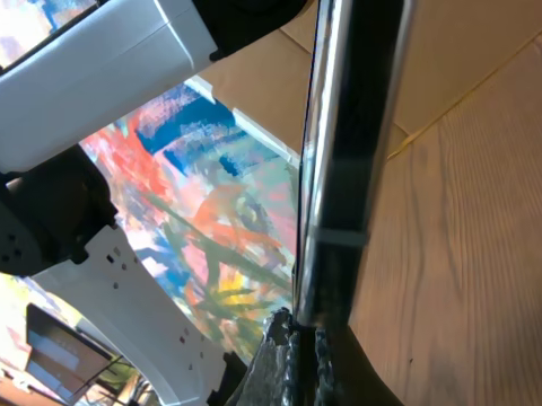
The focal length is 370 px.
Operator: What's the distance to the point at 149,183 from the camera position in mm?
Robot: 1081
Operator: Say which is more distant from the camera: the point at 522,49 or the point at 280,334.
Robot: point at 522,49
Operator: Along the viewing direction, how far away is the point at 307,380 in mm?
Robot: 66
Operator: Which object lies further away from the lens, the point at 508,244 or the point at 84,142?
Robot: point at 84,142
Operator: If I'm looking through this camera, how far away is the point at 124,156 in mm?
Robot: 1044
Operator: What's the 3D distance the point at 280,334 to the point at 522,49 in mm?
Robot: 695
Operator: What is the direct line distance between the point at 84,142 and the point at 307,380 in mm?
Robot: 1147
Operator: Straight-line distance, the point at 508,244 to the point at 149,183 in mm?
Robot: 939
